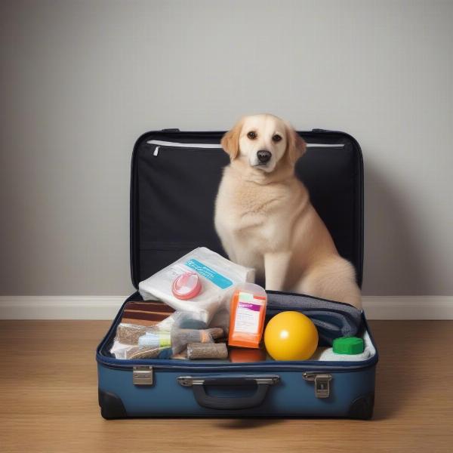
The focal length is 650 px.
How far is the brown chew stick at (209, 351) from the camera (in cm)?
133.1
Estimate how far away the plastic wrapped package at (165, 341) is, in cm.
135.8
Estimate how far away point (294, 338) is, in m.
1.34
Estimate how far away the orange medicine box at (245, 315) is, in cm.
140.2
